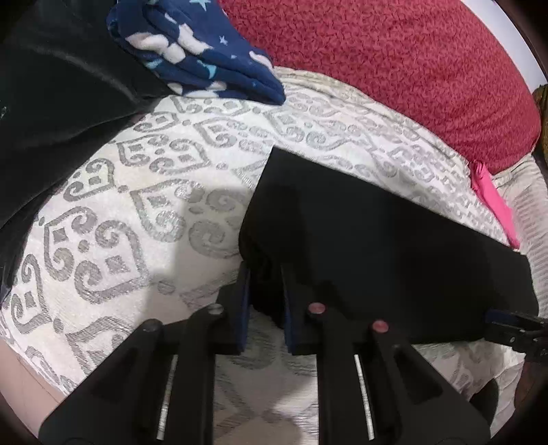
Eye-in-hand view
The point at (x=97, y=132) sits 15.2 centimetres from the camera.
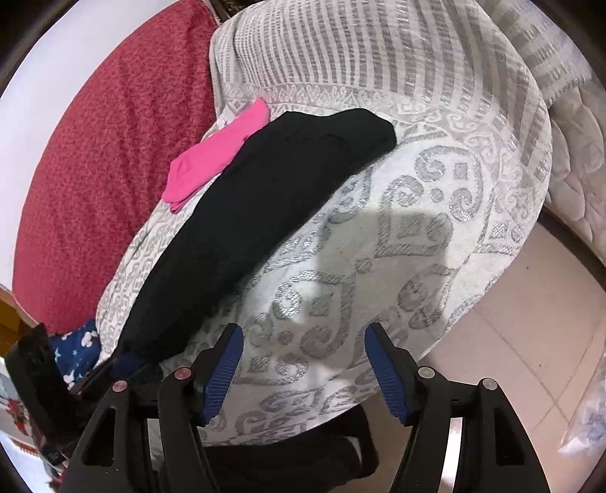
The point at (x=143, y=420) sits 5.7 centimetres from the camera.
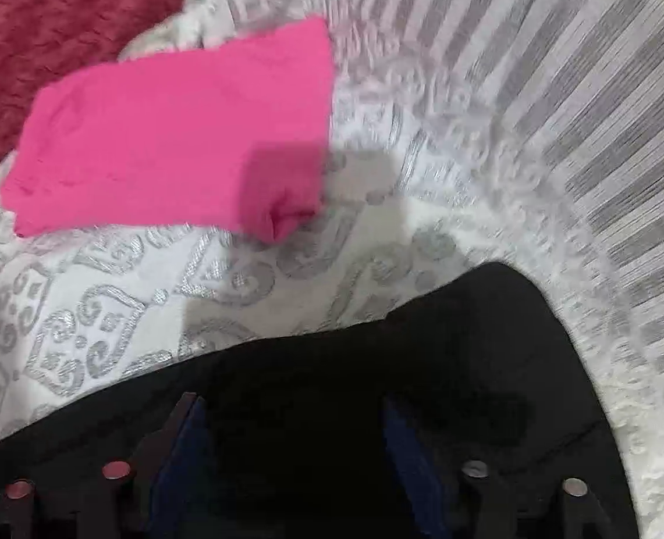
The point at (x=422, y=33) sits 17.9 centimetres from the camera.
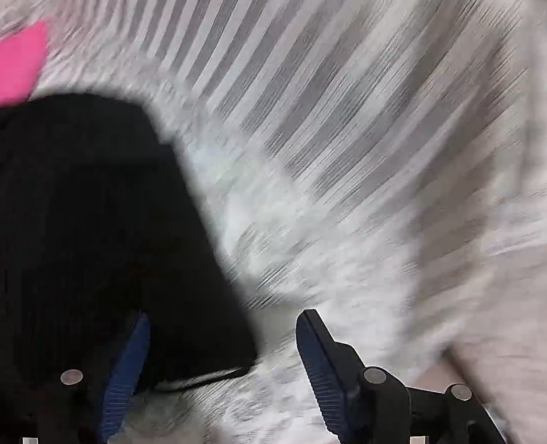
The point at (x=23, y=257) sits 12.0 centimetres from the camera.
